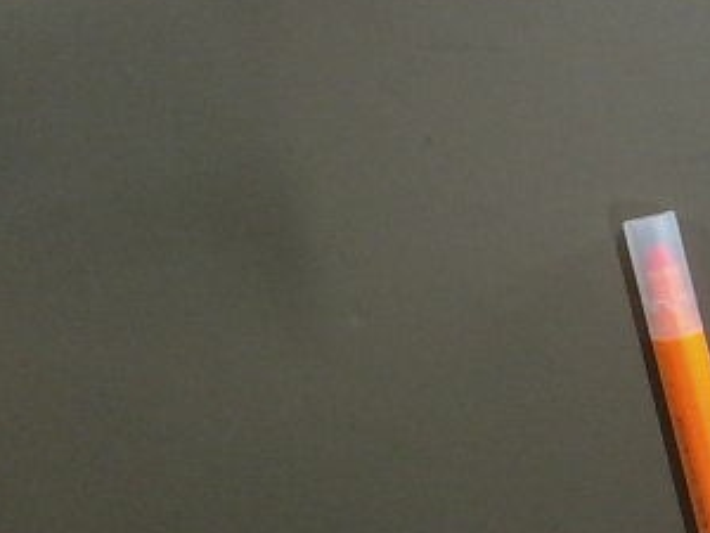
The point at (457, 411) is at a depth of 13 in.
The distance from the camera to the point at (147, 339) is 14 in.
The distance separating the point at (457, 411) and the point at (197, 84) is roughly 5 in.
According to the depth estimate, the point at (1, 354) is 14 in from the camera.
